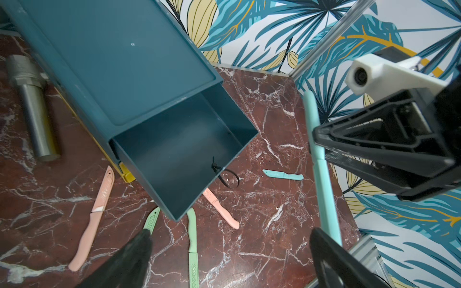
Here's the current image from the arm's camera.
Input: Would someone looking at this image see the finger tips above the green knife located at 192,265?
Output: Yes.
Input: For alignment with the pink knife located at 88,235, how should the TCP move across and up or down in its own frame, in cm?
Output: Shift 25 centimetres to the left and 18 centimetres down.
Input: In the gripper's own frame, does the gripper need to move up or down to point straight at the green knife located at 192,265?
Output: Move down.
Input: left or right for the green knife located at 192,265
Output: I'm going with left.
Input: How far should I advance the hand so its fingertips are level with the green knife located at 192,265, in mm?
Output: Around 135 millimetres to go.
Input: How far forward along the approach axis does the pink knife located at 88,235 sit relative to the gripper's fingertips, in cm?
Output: The pink knife located at 88,235 is 13 centimetres ahead.
